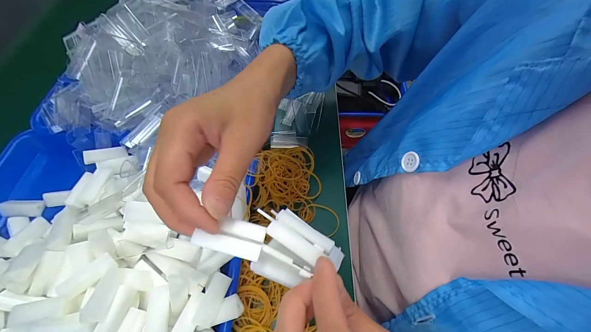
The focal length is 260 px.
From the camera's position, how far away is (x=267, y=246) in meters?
0.174

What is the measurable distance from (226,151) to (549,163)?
0.202m

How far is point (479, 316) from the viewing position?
0.580 ft

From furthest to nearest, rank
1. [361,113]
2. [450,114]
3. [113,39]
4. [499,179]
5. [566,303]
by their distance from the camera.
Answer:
[361,113]
[113,39]
[450,114]
[499,179]
[566,303]

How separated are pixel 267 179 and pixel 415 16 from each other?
0.772 ft

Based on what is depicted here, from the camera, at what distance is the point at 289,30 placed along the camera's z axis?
0.221 metres

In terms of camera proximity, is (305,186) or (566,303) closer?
(566,303)

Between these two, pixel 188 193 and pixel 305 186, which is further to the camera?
pixel 305 186

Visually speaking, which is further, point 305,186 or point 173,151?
point 305,186

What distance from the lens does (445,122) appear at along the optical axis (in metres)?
0.221

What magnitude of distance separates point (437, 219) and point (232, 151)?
0.178 metres

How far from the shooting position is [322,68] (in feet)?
0.839

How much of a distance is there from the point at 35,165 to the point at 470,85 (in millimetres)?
534

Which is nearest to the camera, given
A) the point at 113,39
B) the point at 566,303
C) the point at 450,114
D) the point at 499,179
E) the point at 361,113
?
the point at 566,303

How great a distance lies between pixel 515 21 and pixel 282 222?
230mm

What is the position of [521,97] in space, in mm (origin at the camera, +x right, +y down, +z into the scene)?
(144, -44, 164)

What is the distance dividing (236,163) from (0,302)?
273 mm

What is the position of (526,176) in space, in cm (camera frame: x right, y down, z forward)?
(15.3, 0.7, 17.1)

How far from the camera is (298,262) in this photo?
0.568ft

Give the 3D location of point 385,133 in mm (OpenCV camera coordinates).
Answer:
(129, -47, 371)

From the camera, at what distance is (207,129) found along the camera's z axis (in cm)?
16.8

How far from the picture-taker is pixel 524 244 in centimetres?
16.7

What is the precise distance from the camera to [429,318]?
0.701ft
